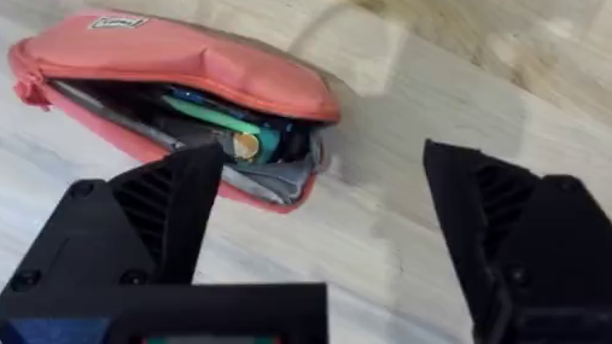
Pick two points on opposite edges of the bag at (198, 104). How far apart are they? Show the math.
Physical span ≈ 21.7 cm
Endpoints: (32, 38), (321, 153)
Apparent span = √((321 − 32)² + (153 − 38)²) = 311 px
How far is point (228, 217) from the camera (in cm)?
39.0
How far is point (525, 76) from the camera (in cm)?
33.7
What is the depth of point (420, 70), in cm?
34.4
